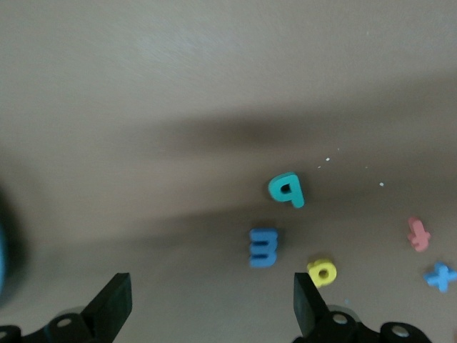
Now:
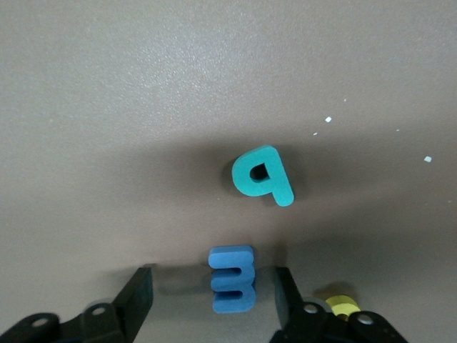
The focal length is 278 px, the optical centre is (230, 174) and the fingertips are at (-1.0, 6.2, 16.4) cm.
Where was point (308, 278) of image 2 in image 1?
[307, 247]
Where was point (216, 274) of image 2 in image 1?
[253, 244]
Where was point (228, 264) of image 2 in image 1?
[261, 239]
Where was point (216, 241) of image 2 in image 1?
[254, 224]
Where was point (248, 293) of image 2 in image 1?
[271, 256]
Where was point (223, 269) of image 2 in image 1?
[258, 241]
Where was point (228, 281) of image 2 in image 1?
[260, 249]
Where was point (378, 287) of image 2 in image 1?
[347, 254]
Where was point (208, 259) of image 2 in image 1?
[249, 235]
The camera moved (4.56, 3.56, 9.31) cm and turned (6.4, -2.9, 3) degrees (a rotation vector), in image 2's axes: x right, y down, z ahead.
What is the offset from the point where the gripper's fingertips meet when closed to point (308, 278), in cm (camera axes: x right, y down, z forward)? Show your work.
Match in image 1: (307, 247)
Lens distortion: small
Without the rotation = (307, 247) rotated by (-6.4, 2.9, -3) degrees = (330, 278)
Parallax in x = 330 - 308 = 22 px
Pixels from centre = 330 - 230 = 100 px
Depth = (focal length · move right - pixels from centre · move ahead) / parallax = (278 · 4.56 - 100 · 9.31) / 22 = (1267.68 - 931) / 22 = 336.68 / 22 = 15.3 cm
Right of the camera = (x - centre x) · depth / focal length = (308 - 230) · 15.3 / 278 = 4.3 cm
Down from the camera = (y - centre y) · depth / focal length = (278 - 174) · 15.3 / 278 = 5.7 cm
Offset = (right, down, depth) - fingertips = (4.3, 5.7, 15.3) - (-1.0, 6.2, 16.4) = (5.3, -0.5, -1.1) cm
Would the fingertips close on that exact spot? no
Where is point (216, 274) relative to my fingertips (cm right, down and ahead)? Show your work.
Match in image 1: (253, 244)
Lens distortion: small
Without the rotation = (253, 244) rotated by (-6.4, 2.9, -3) degrees = (273, 277)
Parallax in x = 273 - 216 = 57 px
Pixels from centre = 273 - 230 = 43 px
Depth = (focal length · move right - pixels from centre · move ahead) / parallax = (278 · 4.56 - 43 · 9.31) / 57 = (1267.68 - 400.33) / 57 = 867.35 / 57 = 15.2 cm
Right of the camera = (x - centre x) · depth / focal length = (216 - 230) · 15.2 / 278 = -0.8 cm
Down from the camera = (y - centre y) · depth / focal length = (274 - 174) · 15.2 / 278 = 5.5 cm
Offset = (right, down, depth) - fingertips = (-0.8, 5.5, 15.2) - (-1.0, 6.2, 16.4) = (0.2, -0.7, -1.2) cm
Would the fingertips close on that exact spot? yes
